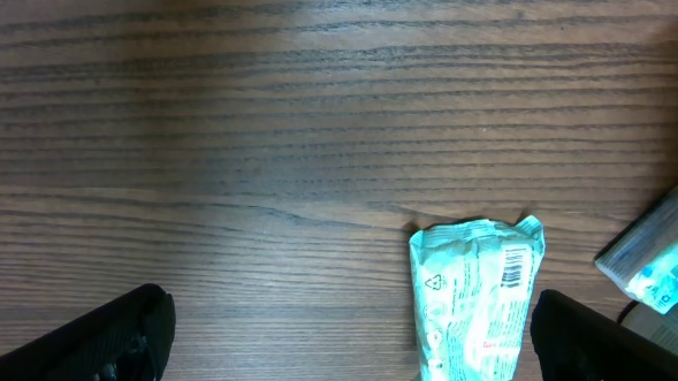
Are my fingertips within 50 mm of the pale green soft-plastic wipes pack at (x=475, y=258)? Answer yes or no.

no

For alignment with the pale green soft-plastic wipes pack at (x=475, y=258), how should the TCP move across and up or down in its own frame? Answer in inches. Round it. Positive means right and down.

(3, 2)

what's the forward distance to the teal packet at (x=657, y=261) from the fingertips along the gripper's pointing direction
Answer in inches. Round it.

4

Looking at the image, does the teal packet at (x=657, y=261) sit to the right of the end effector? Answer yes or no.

yes

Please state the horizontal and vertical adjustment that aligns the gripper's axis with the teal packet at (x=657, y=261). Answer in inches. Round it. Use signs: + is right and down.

(7, 3)

